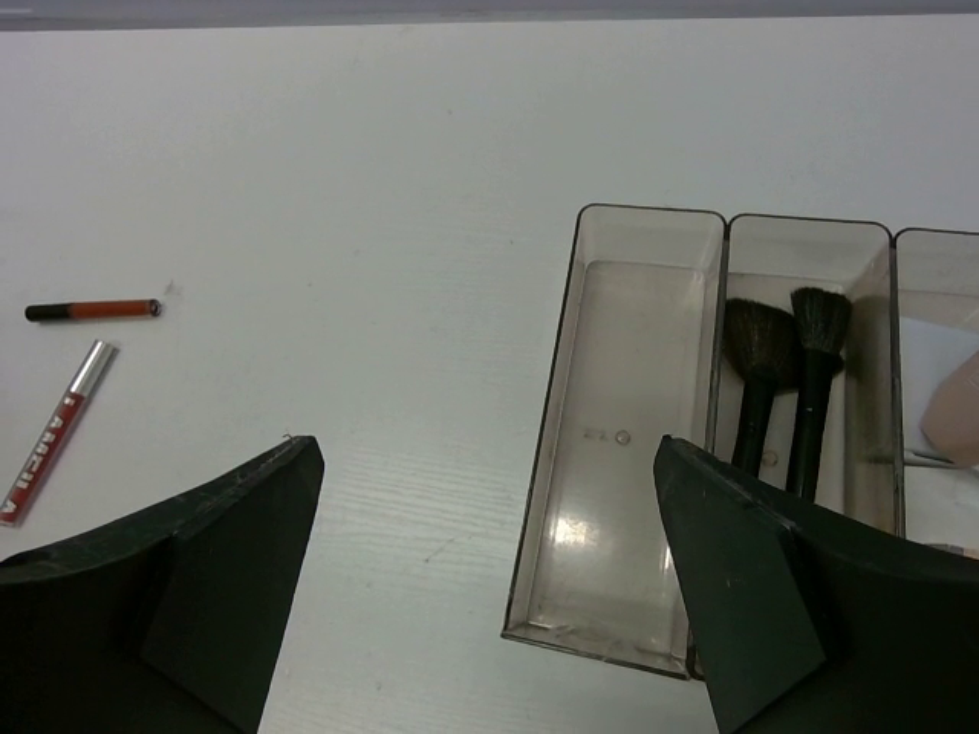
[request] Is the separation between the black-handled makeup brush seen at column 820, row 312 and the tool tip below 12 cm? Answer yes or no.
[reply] No.
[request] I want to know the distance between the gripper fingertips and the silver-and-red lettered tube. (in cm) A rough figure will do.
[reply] 38 cm.
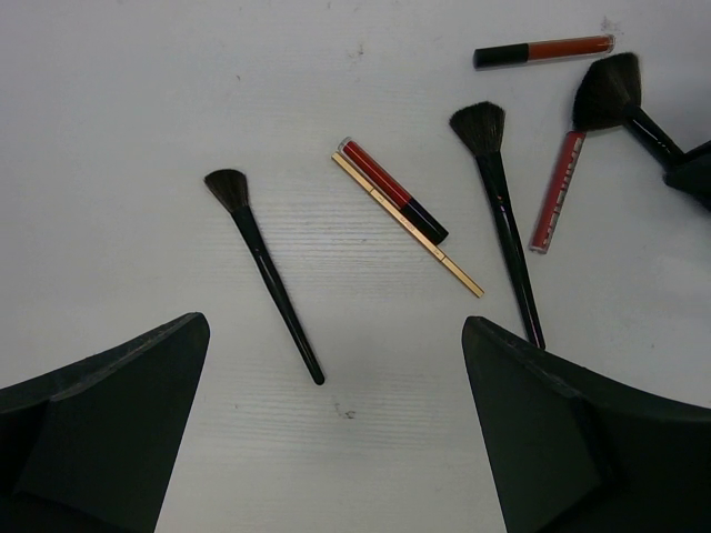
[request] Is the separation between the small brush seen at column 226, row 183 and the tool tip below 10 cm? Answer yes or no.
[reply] No.
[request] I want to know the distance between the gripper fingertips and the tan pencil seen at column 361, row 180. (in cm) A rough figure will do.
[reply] 19 cm.
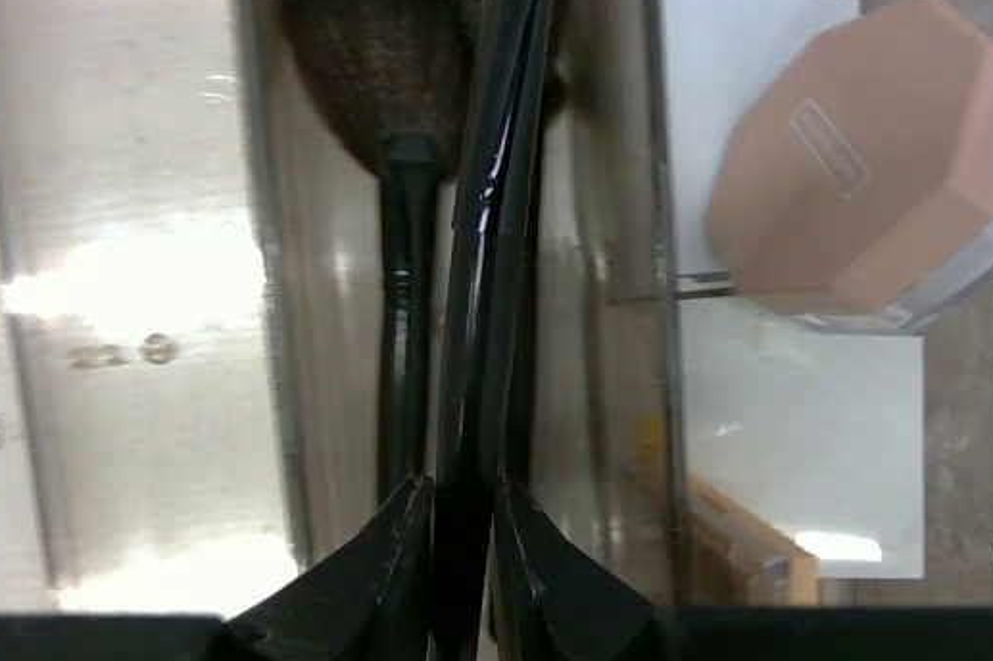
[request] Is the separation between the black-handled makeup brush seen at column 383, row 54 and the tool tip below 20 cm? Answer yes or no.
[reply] Yes.
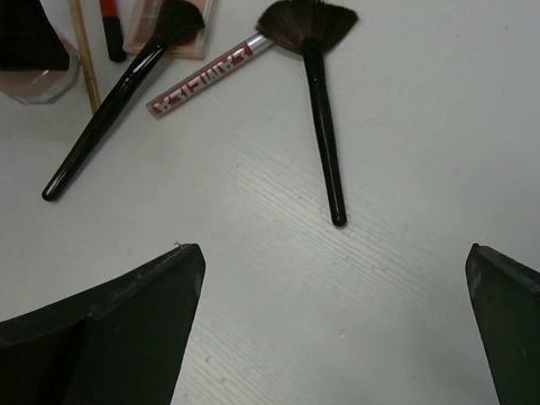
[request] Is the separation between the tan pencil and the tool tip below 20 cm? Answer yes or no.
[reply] No.
